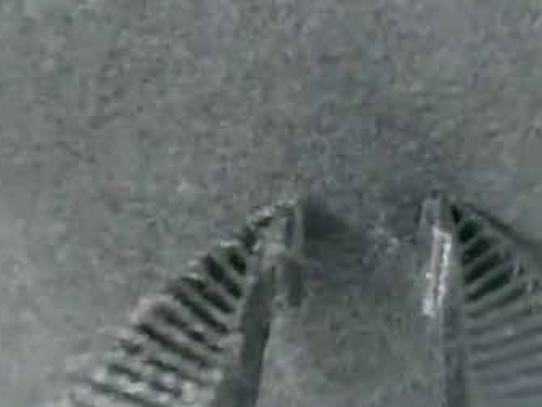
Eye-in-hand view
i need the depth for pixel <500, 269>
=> Around 4.1 in
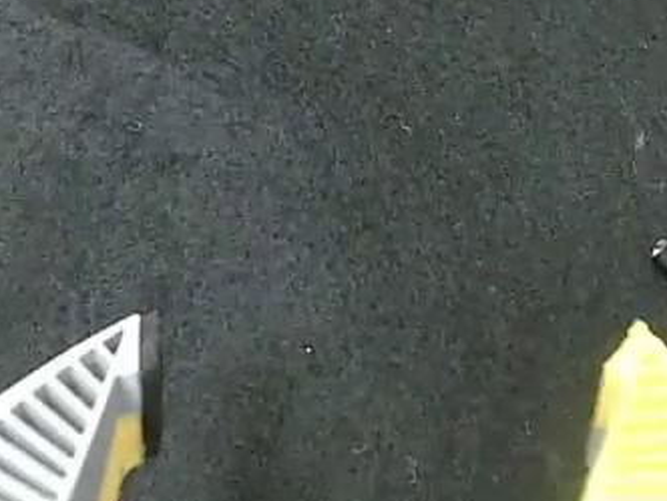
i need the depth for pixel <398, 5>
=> Around 8.5 in
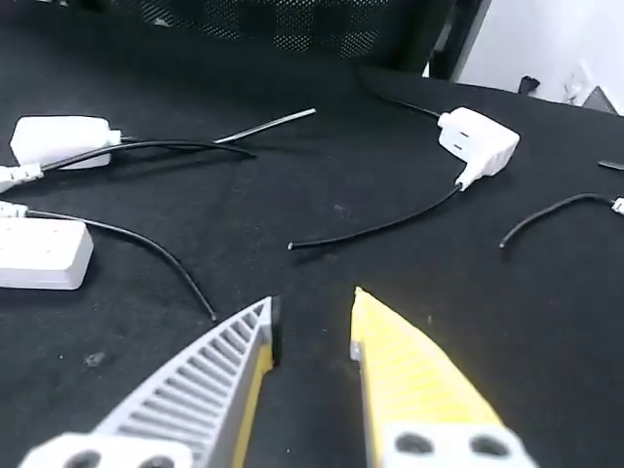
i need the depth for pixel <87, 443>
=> Around 2.7 in
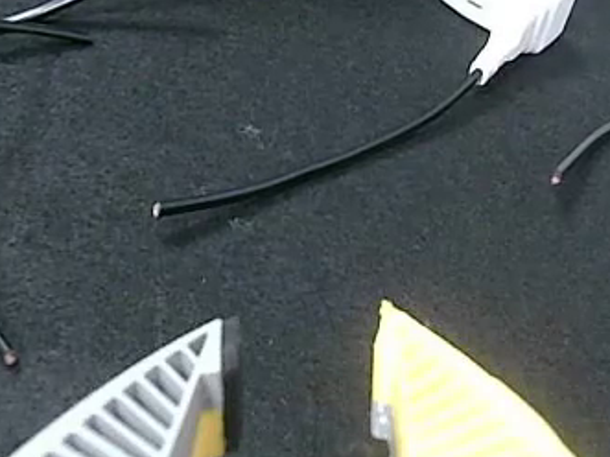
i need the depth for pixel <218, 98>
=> Around 10.8 in
